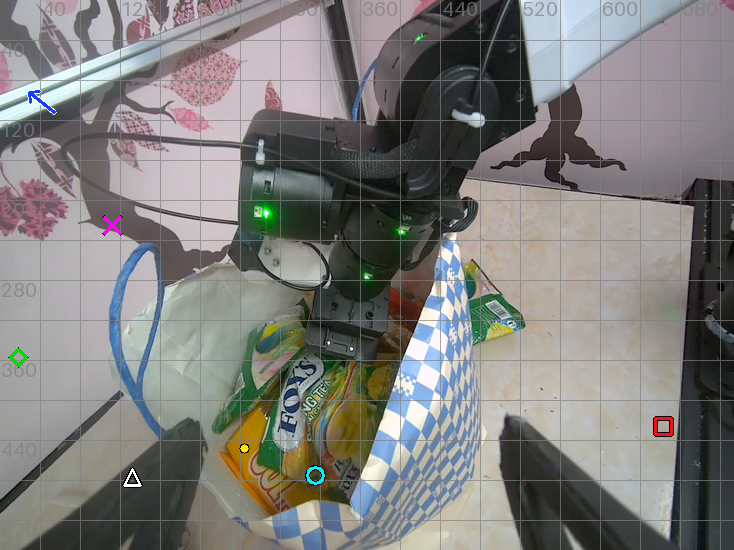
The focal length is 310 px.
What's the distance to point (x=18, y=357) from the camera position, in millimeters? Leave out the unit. 442
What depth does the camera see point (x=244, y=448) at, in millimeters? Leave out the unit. 307
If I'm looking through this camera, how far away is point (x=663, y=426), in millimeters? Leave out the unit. 363
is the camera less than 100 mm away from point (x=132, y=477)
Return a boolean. True
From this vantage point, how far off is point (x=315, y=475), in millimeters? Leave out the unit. 283
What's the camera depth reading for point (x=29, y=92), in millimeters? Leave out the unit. 363
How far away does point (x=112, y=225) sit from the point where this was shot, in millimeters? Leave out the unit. 500
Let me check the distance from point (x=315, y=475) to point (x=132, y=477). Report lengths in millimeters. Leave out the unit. 250
